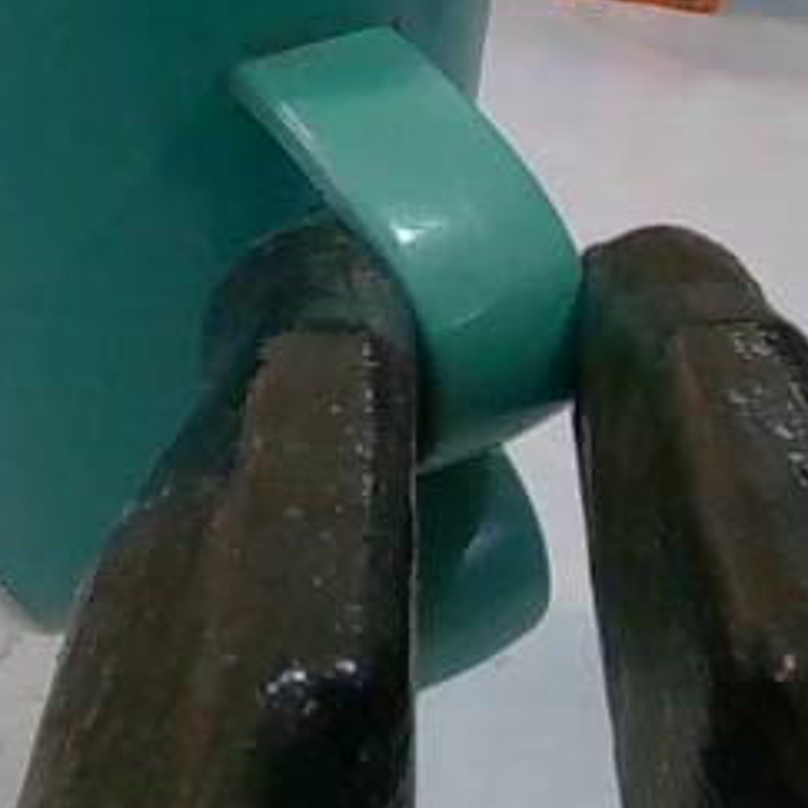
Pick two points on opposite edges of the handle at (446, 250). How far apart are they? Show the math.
Actual size ~ 3.4 cm
Opposite edges: (339, 38), (533, 421)
Size in pixels = sqrt((533 - 339)**2 + (421 - 38)**2) = 429 px
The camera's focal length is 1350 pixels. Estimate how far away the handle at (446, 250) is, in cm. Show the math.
Depth = focal length * actual size / size in pixels = 1350 * 3.4 / 429 = 10.7 cm
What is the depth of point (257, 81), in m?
0.104
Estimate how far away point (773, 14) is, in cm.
60.0
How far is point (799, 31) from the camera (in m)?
0.585
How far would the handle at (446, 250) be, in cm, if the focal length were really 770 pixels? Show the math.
Depth = focal length * actual size / size in pixels = 770 * 3.4 / 429 = 6.1 cm
